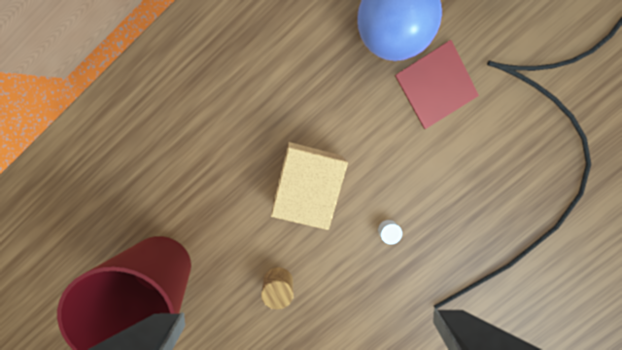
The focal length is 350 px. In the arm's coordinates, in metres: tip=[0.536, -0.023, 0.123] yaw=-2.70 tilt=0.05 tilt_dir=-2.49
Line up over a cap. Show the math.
Cap: pixel (390, 231)
Spot straight below the gripper: (297, 178)
Gap right in the picture ≈ 0.092 m
Gap up in the picture ≈ -0.062 m
Picture right, in the arm's axes = (cos(yaw), sin(yaw)) = (cos(-2.70), sin(-2.70)) = (-0.904, -0.427)
Picture up, in the arm's axes = (-sin(yaw), cos(yaw)) = (0.427, -0.904)
Move = gap right × picture right + gap up × picture up = 0.092 × (-0.904, -0.427) + (-0.062) × (0.427, -0.904) = (-0.110, 0.017) m
Goal = tip + move = (0.536, -0.023) + (-0.110, 0.017) = (0.426, -0.006) m
Distance to move = √((-0.110)² + 0.017²) = 0.111 m
Lined up before the move (within 0.02 m)? 0.111 ≥ 0.02, so no
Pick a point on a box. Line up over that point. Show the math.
Box: pixel (309, 186)
Spot straight below the gripper: (297, 178)
Gap right in the picture ≈ 0.011 m
Gap up in the picture ≈ -0.007 m
Picture right, in the arm's axes = (cos(yaw), sin(yaw)) = (cos(-2.70), sin(-2.70)) = (-0.904, -0.427)
Picture up, in the arm's axes = (-sin(yaw), cos(yaw)) = (0.427, -0.904)
Move = gap right × picture right + gap up × picture up = 0.011 × (-0.904, -0.427) + (-0.007) × (0.427, -0.904) = (-0.013, 0.002) m
Goal = tip + move = (0.536, -0.023) + (-0.013, 0.002) = (0.523, -0.021) m
Distance to move = √((-0.013)² + 0.002²) = 0.013 m
Lined up before the move (within 0.02 m)? 0.013 < 0.02, so yes
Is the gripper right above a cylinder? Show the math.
Cylinder: pixel (277, 288)
Spot straight below the gripper: (297, 178)
Gap right in the picture ≈ -0.021 m
Gap up in the picture ≈ -0.110 m
Picture right, in the arm's axes = (cos(yaw), sin(yaw)) = (cos(-2.70), sin(-2.70)) = (-0.904, -0.427)
Picture up, in the arm's axes = (-sin(yaw), cos(yaw)) = (0.427, -0.904)
Move = gap right × picture right + gap up × picture up = -0.021 × (-0.904, -0.427) + (-0.110) × (0.427, -0.904) = (-0.028, 0.108) m
Goal = tip + move = (0.536, -0.023) + (-0.028, 0.108) = (0.508, 0.085) m
Distance to move = √((-0.028)² + 0.108²) = 0.112 m
Lined up (within 0.02 m)? 0.112 ≥ 0.02, so no
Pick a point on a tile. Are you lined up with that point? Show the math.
Tile: pixel (436, 85)
Spot straight below the gripper: (297, 178)
Gap right in the picture ≈ 0.134 m
Gap up in the picture ≈ 0.079 m
Picture right, in the arm's axes = (cos(yaw), sin(yaw)) = (cos(-2.70), sin(-2.70)) = (-0.904, -0.427)
Picture up, in the arm's axes = (-sin(yaw), cos(yaw)) = (0.427, -0.904)
Move = gap right × picture right + gap up × picture up = 0.134 × (-0.904, -0.427) + 0.079 × (0.427, -0.904) = (-0.087, -0.129) m
Goal = tip + move = (0.536, -0.023) + (-0.087, -0.129) = (0.449, -0.152) m
Distance to move = √((-0.087)² + (-0.129)²) = 0.156 m
Lined up (within 0.02 m)? 0.156 ≥ 0.02, so no
